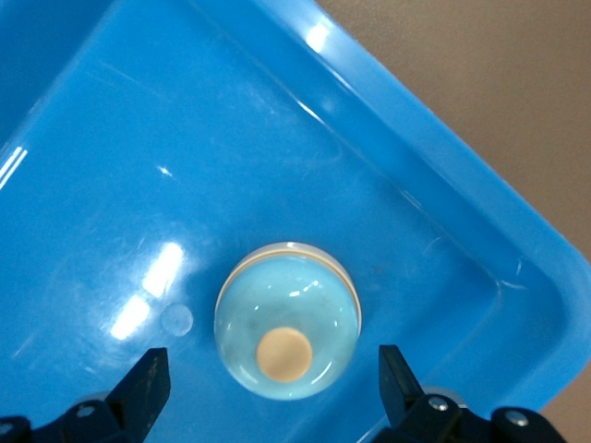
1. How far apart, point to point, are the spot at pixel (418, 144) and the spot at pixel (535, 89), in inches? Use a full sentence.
Measured point to point, the spot at pixel (418, 144) and the spot at pixel (535, 89) are 3in apart.
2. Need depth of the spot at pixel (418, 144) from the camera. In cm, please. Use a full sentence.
Relative to the camera, the spot at pixel (418, 144) sits at a depth of 13cm.
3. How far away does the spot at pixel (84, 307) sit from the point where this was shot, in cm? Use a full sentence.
The distance between the lens and the spot at pixel (84, 307) is 17cm.
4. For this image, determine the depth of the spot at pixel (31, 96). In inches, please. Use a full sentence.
The depth of the spot at pixel (31, 96) is 6in.
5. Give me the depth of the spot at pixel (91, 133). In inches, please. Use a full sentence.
The spot at pixel (91, 133) lies at roughly 6in from the camera.
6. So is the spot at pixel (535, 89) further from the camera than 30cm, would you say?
Nope.
